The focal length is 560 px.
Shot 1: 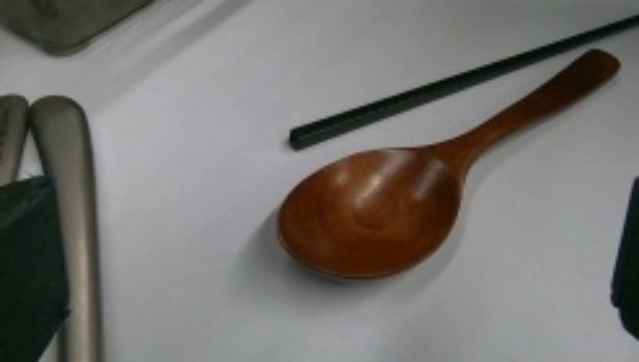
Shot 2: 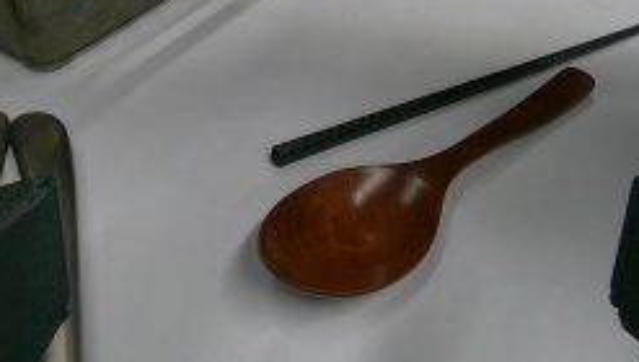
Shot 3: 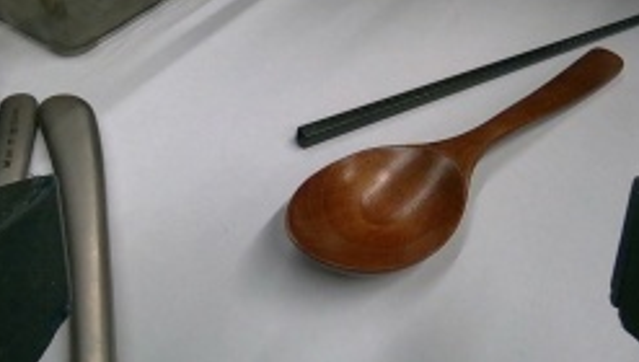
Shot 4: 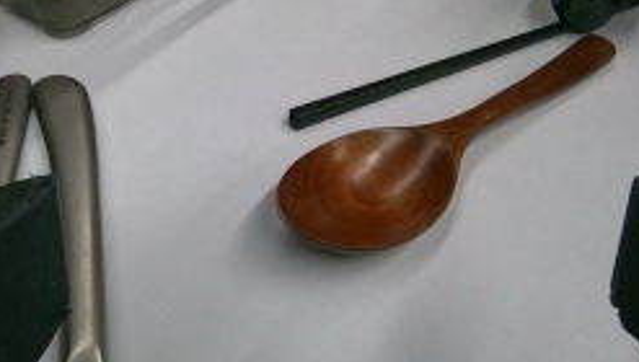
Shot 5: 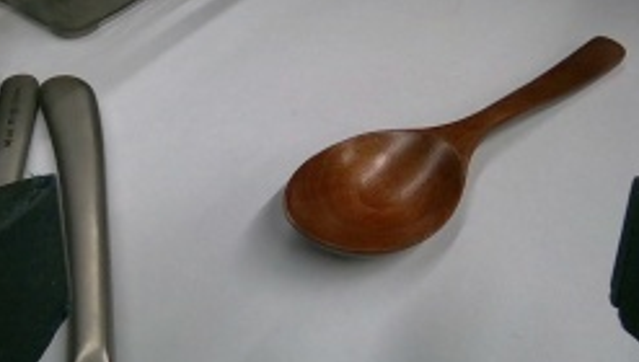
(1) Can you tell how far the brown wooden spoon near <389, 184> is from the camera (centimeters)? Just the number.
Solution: 17.4
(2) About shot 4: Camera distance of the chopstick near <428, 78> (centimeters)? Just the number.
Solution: 22.6
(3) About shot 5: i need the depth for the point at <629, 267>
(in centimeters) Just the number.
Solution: 8.1
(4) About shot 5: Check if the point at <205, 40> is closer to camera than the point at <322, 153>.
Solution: No
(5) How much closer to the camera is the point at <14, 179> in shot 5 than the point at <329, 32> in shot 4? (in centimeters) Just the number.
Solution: 7.6
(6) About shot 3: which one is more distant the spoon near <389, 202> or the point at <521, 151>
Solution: point at <521, 151>
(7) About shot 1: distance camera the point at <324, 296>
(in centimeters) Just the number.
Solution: 16.2
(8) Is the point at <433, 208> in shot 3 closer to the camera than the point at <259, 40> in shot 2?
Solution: Yes
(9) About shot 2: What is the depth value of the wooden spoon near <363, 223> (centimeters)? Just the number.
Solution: 17.5
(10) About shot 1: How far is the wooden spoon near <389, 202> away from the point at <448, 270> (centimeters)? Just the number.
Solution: 2.7
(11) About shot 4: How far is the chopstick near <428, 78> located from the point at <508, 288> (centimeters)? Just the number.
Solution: 9.3
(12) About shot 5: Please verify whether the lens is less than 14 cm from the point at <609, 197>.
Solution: No
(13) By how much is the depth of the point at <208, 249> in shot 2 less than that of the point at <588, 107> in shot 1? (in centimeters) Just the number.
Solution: 6.5
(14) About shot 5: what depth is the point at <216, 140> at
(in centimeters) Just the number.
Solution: 19.1
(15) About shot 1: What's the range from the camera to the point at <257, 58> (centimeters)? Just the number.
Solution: 22.8
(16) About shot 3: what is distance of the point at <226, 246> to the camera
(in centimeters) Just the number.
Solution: 16.8
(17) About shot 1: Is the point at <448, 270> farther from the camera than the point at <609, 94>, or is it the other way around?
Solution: point at <609, 94>
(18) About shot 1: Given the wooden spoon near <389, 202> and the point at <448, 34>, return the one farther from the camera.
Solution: point at <448, 34>
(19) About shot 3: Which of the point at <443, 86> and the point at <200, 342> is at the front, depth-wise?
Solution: point at <200, 342>
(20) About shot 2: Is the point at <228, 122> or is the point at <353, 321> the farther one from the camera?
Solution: point at <228, 122>
